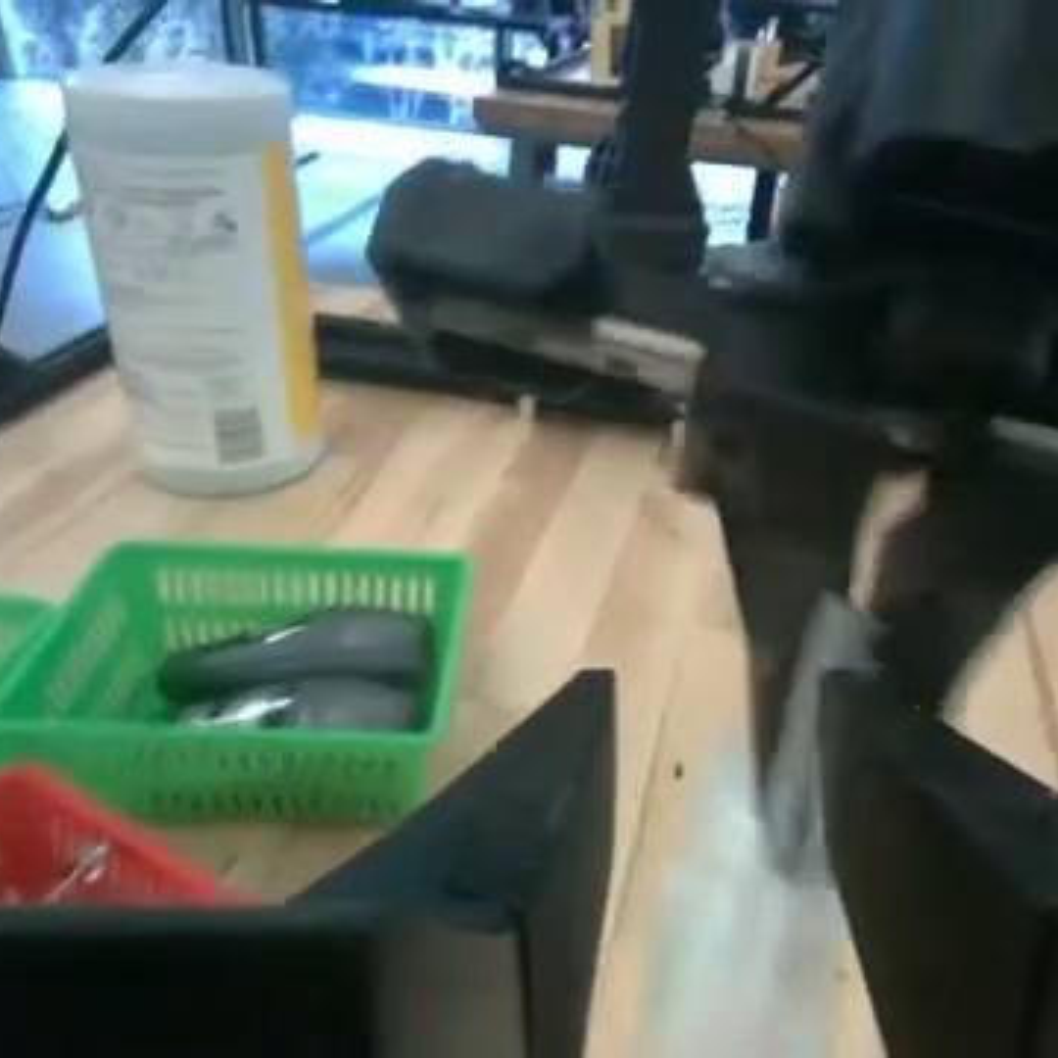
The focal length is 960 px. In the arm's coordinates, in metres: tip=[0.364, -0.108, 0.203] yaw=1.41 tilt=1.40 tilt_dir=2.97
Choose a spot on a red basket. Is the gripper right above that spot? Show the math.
Red basket: at (22, 841)
Spot straight below the gripper: below the image
Gap right in the image ≈ -0.192 m
Gap up in the image ≈ 0.123 m
Image right, in the arm's axes = (cos(yaw), sin(yaw)) = (cos(1.41), sin(1.41)) = (0.160, 0.987)
Image up, in the arm's axes = (-sin(yaw), cos(yaw)) = (-0.987, 0.160)
Move = gap right × image right + gap up × image up = -0.192 × (0.160, 0.987) + 0.123 × (-0.987, 0.160) = (-0.152, -0.170) m
Goal = tip + move = (0.364, -0.108) + (-0.152, -0.170) = (0.212, -0.278) m
Length of the move = √((-0.152)² + (-0.170)²) = 0.228 m
Lined up (within 0.02 m)? 0.228 ≥ 0.02, so no
